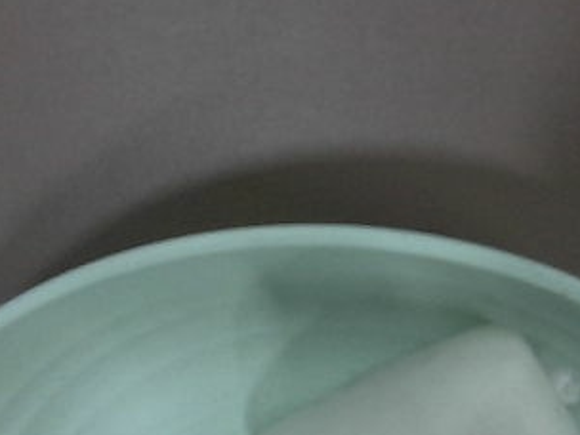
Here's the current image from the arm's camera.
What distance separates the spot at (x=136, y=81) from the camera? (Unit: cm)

~16.2 cm

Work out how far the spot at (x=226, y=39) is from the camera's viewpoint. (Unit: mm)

~157 mm

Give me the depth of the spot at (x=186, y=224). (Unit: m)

~0.168 m

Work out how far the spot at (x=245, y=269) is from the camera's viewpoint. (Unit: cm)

~14.8 cm

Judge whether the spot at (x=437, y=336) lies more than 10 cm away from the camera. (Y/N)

Y

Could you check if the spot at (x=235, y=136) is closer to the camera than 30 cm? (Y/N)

Y

